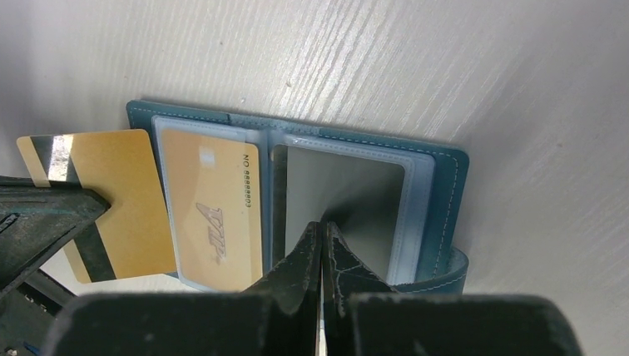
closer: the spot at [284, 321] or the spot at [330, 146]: the spot at [284, 321]
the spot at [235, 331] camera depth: 3.2 cm
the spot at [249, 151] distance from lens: 15.4 cm
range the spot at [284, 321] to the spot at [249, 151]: 11.9 cm
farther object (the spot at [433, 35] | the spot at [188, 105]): the spot at [188, 105]
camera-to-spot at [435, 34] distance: 12.3 cm
